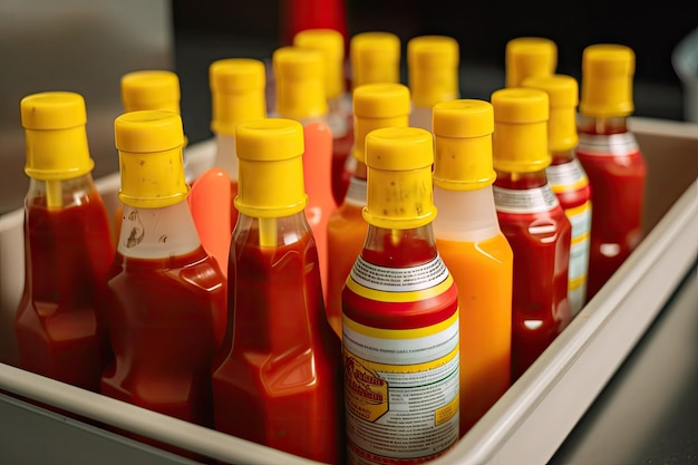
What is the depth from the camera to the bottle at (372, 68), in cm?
82.0
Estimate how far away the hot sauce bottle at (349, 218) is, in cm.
58.8
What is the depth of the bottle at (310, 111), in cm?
67.9
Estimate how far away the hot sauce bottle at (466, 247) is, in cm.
51.7
